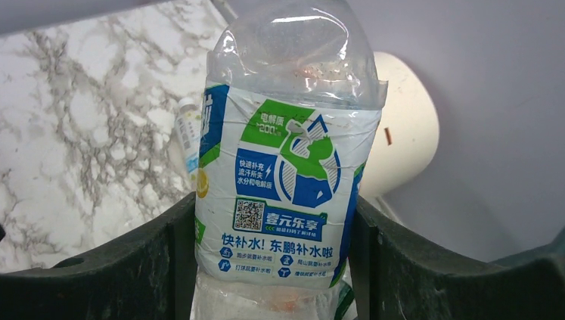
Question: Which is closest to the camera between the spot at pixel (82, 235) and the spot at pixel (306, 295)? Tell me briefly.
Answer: Closer: the spot at pixel (306, 295)

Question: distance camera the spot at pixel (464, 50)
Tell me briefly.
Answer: Somewhere near 41.9 centimetres.

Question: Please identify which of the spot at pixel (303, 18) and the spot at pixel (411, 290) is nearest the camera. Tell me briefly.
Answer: The spot at pixel (411, 290) is in front.

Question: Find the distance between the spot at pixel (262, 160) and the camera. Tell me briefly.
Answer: Maybe 10.4 centimetres.

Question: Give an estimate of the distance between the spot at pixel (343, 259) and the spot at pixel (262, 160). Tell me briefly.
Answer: I'd say 4.8 centimetres.

